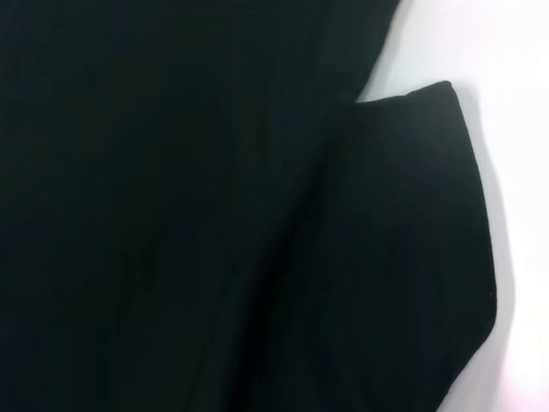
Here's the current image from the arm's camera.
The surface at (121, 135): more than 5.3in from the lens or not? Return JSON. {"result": true}
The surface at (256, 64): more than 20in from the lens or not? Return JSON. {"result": false}
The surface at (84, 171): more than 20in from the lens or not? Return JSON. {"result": false}
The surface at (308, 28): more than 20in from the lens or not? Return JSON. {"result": false}
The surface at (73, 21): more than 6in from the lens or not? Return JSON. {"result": true}
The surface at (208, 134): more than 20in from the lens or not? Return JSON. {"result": false}
